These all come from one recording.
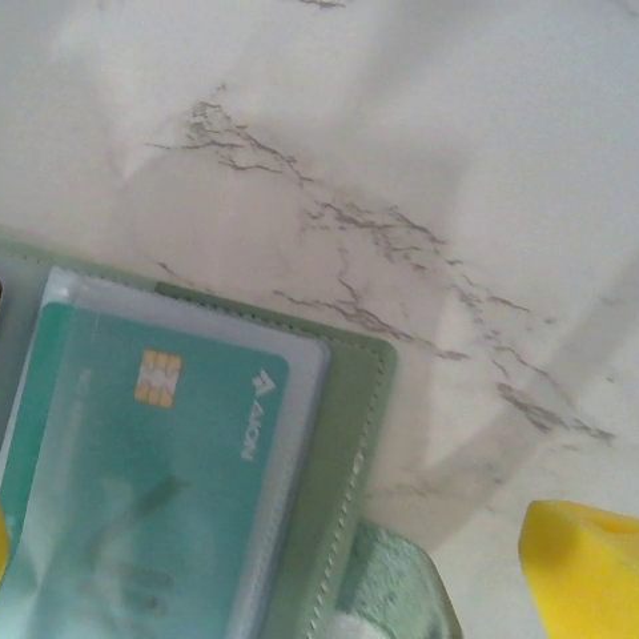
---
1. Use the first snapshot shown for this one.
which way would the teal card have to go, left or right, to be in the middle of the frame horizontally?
Right.
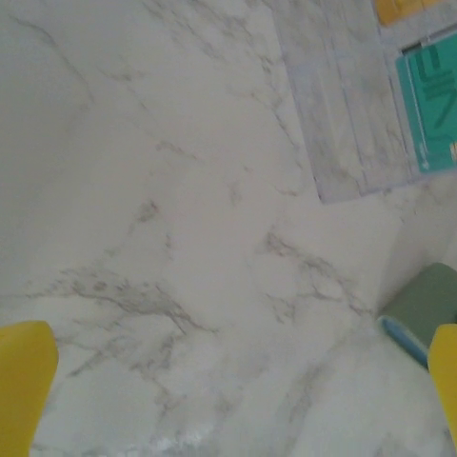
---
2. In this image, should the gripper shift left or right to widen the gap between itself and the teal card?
Left.
